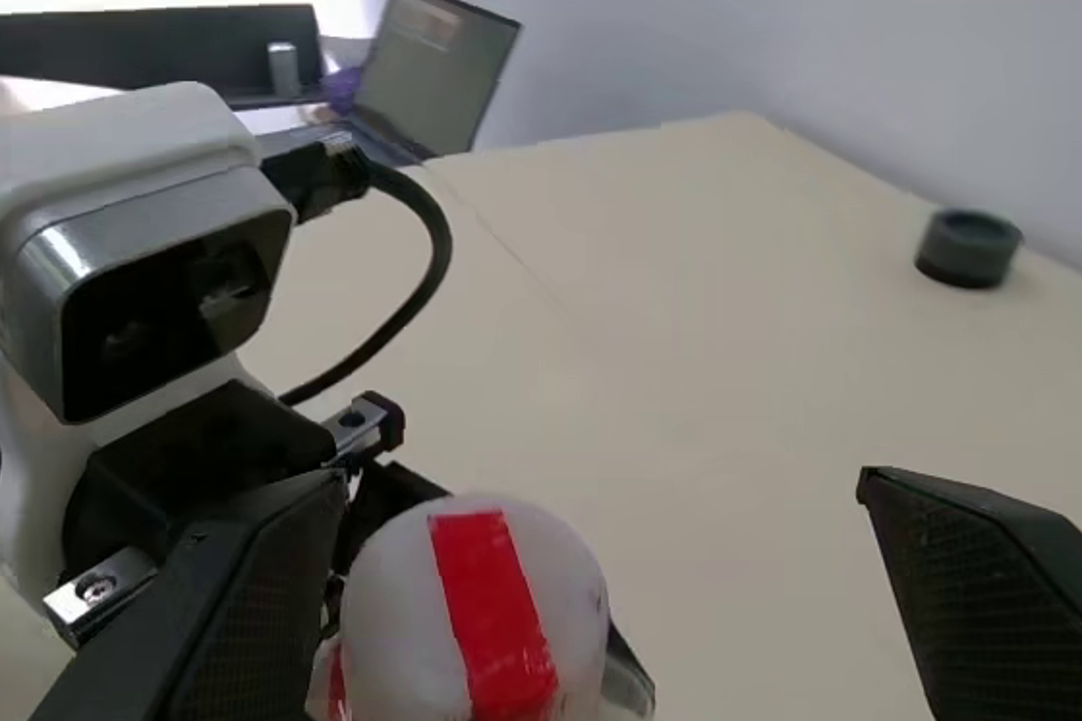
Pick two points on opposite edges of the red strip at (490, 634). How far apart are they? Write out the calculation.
True span ≈ 1.1 cm
Edges: (457, 641), (539, 626)
Apparent span = sqrt((539 - 457)^2 + (641 - 626)^2) = 83 px
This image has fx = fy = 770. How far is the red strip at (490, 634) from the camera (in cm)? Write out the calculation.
Depth = focal length * true span / apparent span = 770 * 1.1 / 83 = 10.2 cm
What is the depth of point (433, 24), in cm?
92.9
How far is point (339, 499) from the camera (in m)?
0.101
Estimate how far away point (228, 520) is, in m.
0.078
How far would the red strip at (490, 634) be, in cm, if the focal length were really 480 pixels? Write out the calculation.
Depth = focal length * true span / apparent span = 480 * 1.1 / 83 = 6.4 cm
